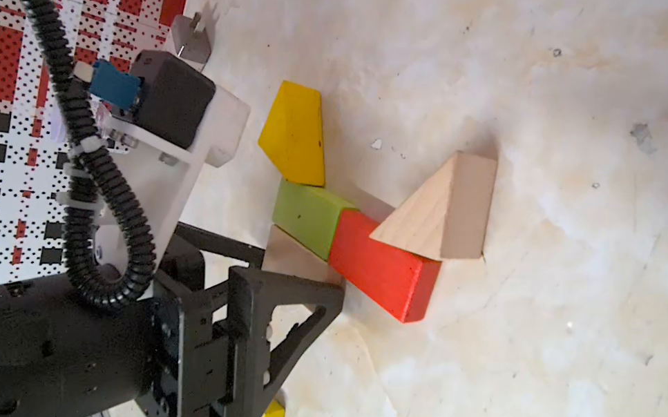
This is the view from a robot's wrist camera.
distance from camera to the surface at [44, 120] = 508 millimetres
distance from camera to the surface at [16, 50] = 471 millimetres
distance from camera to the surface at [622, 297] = 156 millimetres
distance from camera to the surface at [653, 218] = 151 millimetres
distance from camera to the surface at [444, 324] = 210 millimetres
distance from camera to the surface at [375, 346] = 241 millimetres
